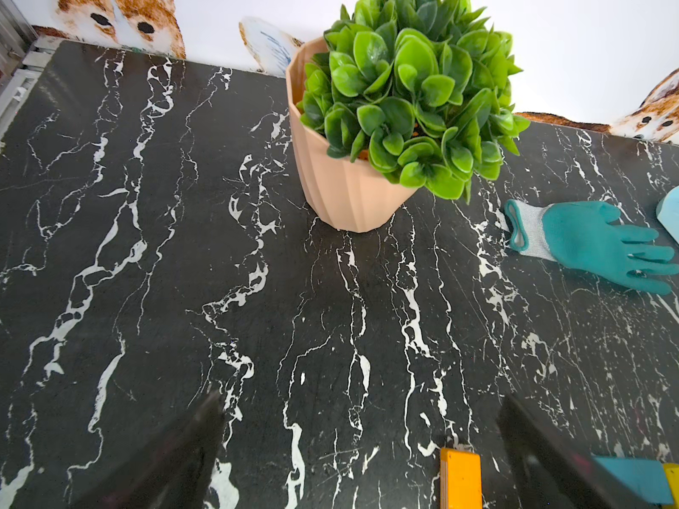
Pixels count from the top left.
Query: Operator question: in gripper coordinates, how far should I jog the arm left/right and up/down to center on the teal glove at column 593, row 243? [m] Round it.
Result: The in-plane displacement from the gripper axis to the teal glove at column 593, row 243 amounts to 0.27 m to the right and 0.06 m down.
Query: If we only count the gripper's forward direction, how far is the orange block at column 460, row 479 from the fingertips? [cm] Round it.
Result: Roughly 6 cm ahead of the tips.
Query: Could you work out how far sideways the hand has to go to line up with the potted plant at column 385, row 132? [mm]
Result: It comes to 12 mm to the right.
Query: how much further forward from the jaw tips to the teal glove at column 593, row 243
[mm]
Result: 238 mm more.
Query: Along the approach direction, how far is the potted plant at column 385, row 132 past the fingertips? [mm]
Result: Approx. 117 mm.
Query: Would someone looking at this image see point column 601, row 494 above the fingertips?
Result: No.
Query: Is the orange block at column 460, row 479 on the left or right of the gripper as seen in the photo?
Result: It's right for the orange block at column 460, row 479.
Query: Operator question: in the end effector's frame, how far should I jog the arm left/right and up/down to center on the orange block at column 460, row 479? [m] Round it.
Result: Move the gripper 0.07 m to the right and 0.16 m down.
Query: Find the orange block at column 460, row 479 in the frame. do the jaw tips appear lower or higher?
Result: In the frame, the jaw tips appear higher than the orange block at column 460, row 479.
